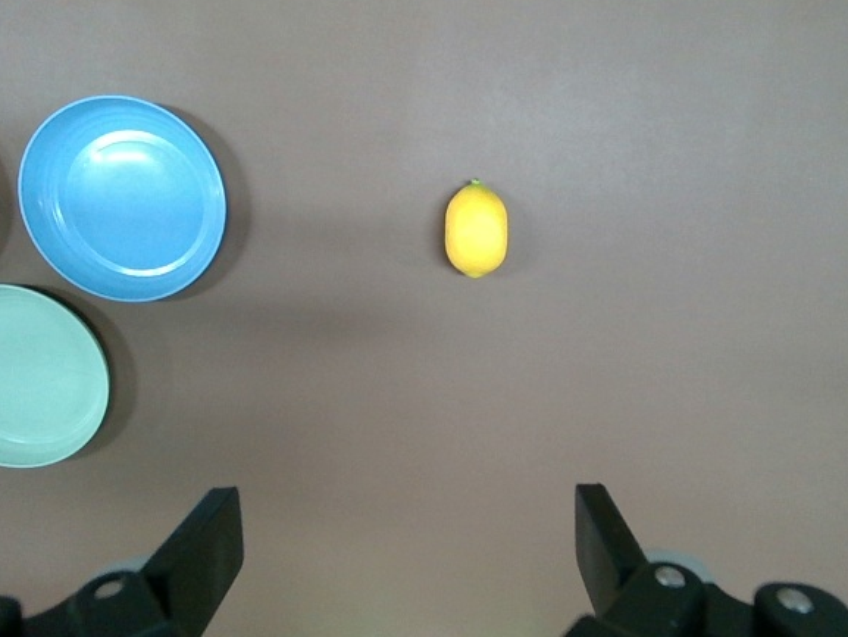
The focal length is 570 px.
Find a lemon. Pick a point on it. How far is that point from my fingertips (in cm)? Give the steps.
Where the fingertips would meet: at (410, 493), depth ≈ 16.4 cm
Lemon: at (475, 221), depth ≈ 51.4 cm
Ahead = object depth − fingertip depth = 51.4 − 16.4 = 35.0 cm
Right of the fingertips ≈ 3.6 cm
Down from the fingertips ≈ -11.8 cm
Total distance = √(ahead² + right² + down²) = √(35.0² + 3.6² + (-11.8)²) = 37.1 cm
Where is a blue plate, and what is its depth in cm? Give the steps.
Location: (122, 189)
Edges: (122, 96), (122, 300)
Span in pixels = 300 − 96 = 204 px
Real span ≈ 19.7 cm
Distance = focal length × real span / span in pixels = 570 × 19.7 / 204 = 55.0 cm
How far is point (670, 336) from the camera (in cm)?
59.8
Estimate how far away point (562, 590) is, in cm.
65.5
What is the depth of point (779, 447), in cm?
62.2
